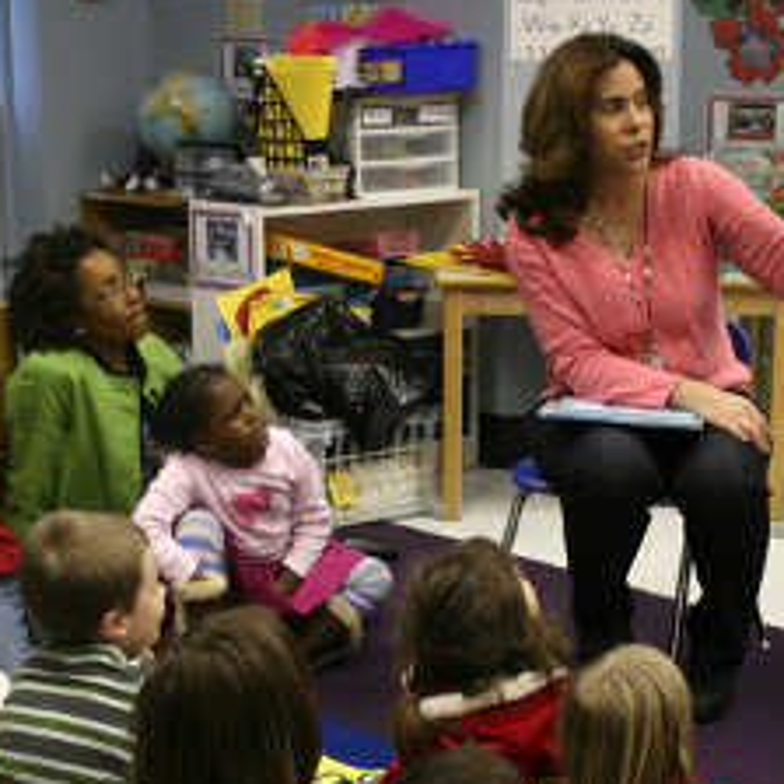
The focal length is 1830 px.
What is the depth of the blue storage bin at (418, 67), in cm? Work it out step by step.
Opposite edges: (356, 71), (479, 64)
True span ~ 36.2 cm
Apparent span = sqrt((479 - 356)**2 + (71 - 64)**2) = 123 px
Depth = focal length * true span / apparent span = 1830 * 36.2 / 123 = 538.6 cm
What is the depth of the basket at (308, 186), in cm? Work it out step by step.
Opposite edges: (268, 185), (350, 182)
True span ~ 23.9 cm
Apparent span = sqrt((350 - 268)**2 + (185 - 182)**2) = 82 px
Depth = focal length * true span / apparent span = 1830 * 23.9 / 82 = 533.4 cm
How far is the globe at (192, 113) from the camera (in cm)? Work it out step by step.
Opposite edges: (137, 112), (234, 112)
True span ~ 31.3 cm
Apparent span = 234 - 137 = 97 px
Depth = focal length * true span / apparent span = 1830 * 31.3 / 97 = 590.5 cm
